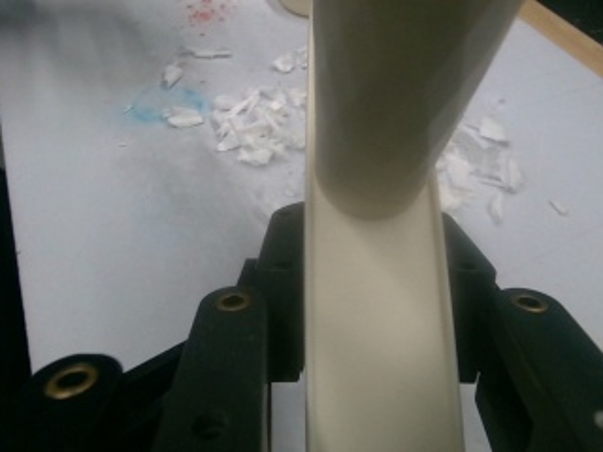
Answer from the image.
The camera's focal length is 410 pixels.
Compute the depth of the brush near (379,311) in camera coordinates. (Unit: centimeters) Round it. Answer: 8
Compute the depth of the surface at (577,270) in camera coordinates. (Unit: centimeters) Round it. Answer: 24
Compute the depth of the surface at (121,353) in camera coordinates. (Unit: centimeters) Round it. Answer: 20
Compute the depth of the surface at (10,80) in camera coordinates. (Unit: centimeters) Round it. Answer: 31
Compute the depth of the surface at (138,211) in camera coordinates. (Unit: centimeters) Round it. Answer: 25
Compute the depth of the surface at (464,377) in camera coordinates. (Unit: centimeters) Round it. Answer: 8
